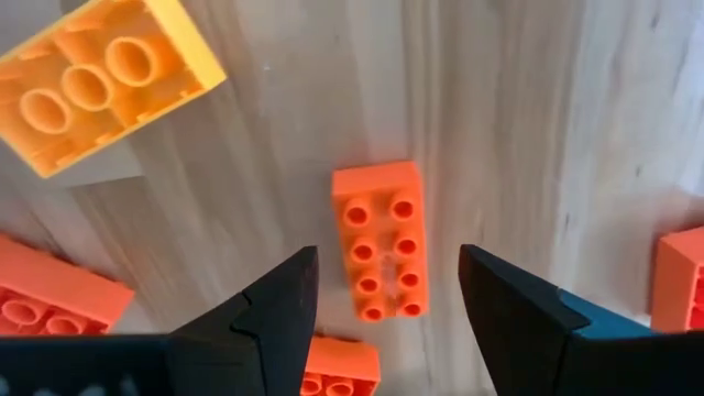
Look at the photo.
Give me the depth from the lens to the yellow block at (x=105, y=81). 10.0 centimeters.
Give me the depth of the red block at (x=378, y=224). 13.1 centimeters.
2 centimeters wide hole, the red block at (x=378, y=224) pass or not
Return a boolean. False
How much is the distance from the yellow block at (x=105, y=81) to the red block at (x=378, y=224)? 9.5 centimeters.
